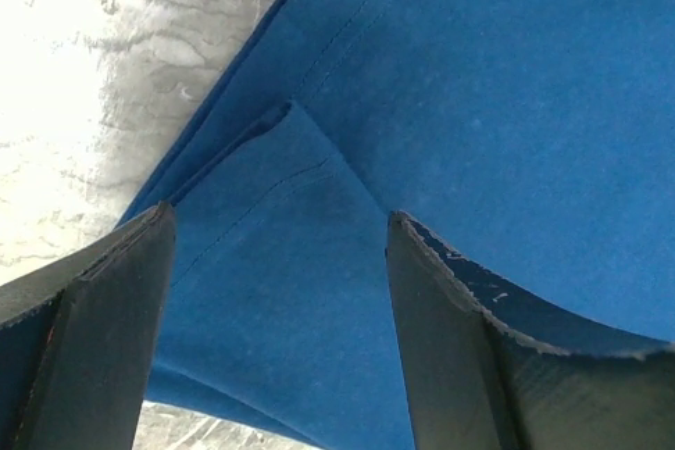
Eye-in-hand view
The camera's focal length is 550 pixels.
What's the horizontal offset of the navy cloth at (502, 59) from the tool tip in this view in mm?

73mm right

Forward gap along the gripper's axis between gripper tips and the navy cloth at (502, 59) in mm?

61mm

